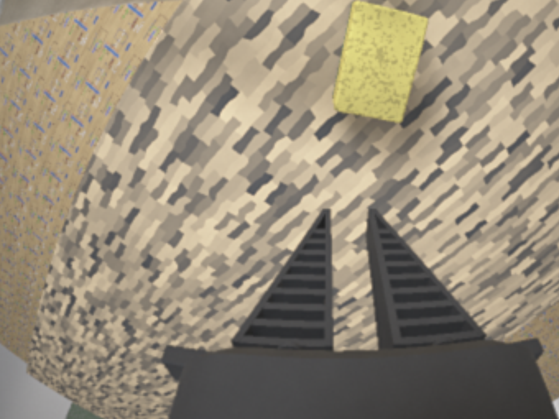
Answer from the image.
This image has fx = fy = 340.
From this vantage point, how far off is the sponge at pixel (378, 61)? Answer in a sentence.
Answer:
The distance from the camera to the sponge at pixel (378, 61) is 9.5 inches.
Along the viewing direction, how far away is the spot at pixel (342, 186)? Answer in a sentence.
Answer:
The estimated depth of the spot at pixel (342, 186) from the camera is 13.8 inches.
Which is the more distant of the spot at pixel (198, 311) and the spot at pixel (523, 124)? Answer in a sentence.
Answer:
Of the spot at pixel (198, 311) and the spot at pixel (523, 124), the one with the larger depth is the spot at pixel (198, 311).
Estimate the camera's range to the spot at pixel (508, 112). Answer in a sentence.
Answer:
The depth of the spot at pixel (508, 112) is 11.1 inches.
I want to know how far the spot at pixel (372, 41) is from the camera. Answer in a sentence.
Answer:
From the lens, the spot at pixel (372, 41) is about 9.2 inches away.
please estimate depth for the spot at pixel (425, 89)
Answer in a sentence.
Answer:
From the lens, the spot at pixel (425, 89) is about 11.1 inches away.
